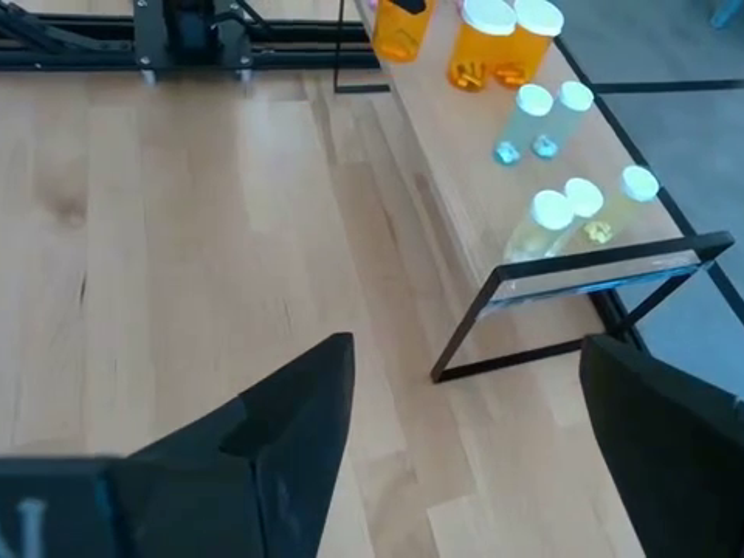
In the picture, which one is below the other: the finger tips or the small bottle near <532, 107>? the finger tips
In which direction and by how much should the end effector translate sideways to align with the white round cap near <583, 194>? 0.098 metres to the right
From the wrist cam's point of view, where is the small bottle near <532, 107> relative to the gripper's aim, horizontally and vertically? 0.075 metres to the right; 0.044 metres up
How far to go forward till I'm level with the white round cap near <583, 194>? 0.229 metres
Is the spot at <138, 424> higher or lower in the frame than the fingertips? lower
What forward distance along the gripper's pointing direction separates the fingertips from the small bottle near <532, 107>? 0.293 metres
